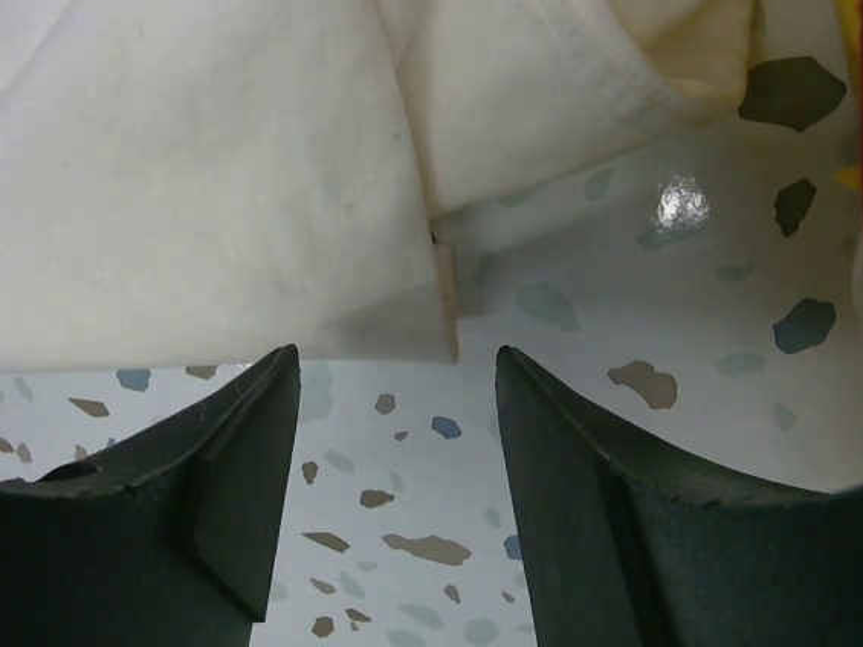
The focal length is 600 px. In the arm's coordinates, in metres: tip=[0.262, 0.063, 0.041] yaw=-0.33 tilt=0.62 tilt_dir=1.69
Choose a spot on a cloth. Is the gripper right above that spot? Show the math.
Cloth: pixel (191, 131)
Spot straight below the gripper: (414, 337)
Offset right in the picture ≈ -0.055 m
Offset up in the picture ≈ 0.054 m
Picture right, in the arm's axes = (cos(yaw), sin(yaw)) = (cos(-0.33), sin(-0.33)) = (0.946, -0.324)
Picture up, in the arm's axes = (-sin(yaw), cos(yaw)) = (0.324, 0.946)
Move = offset right × picture right + offset up × picture up = -0.055 × (0.946, -0.324) + 0.054 × (0.324, 0.946) = (-0.035, 0.069) m
Target = tip + move = (0.262, 0.063) + (-0.035, 0.069) = (0.227, 0.132) m
Length of the move = √((-0.035)² + 0.069²) = 0.077 m
Lined up (within 0.02 m)? 0.077 ≥ 0.02, so no
